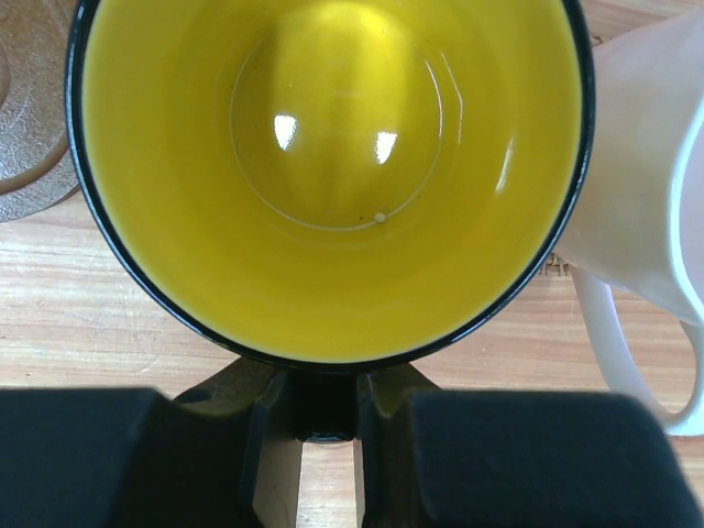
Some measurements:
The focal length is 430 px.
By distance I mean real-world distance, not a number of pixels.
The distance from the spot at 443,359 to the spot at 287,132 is 5in.
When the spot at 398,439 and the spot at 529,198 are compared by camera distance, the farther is the spot at 529,198.
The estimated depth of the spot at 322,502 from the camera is 9in.
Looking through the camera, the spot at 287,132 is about 5in away.
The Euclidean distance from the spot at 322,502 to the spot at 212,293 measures 7in.
